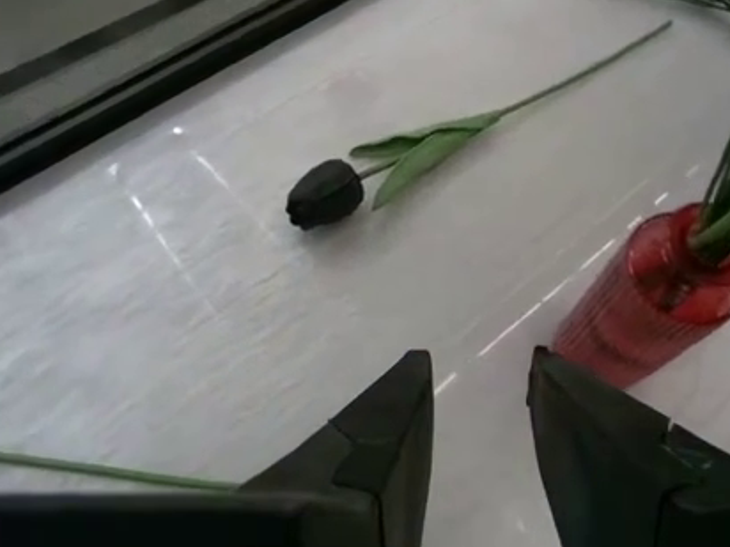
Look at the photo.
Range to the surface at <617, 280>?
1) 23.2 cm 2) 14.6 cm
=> 1)
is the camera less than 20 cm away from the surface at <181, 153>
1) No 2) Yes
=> 1)
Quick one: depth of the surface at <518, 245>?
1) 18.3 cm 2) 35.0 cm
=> 2)
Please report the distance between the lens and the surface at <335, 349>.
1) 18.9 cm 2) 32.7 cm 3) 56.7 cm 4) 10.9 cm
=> 2)
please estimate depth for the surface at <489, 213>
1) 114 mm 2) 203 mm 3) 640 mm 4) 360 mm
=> 4)
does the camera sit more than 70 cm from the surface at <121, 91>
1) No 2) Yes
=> 1)
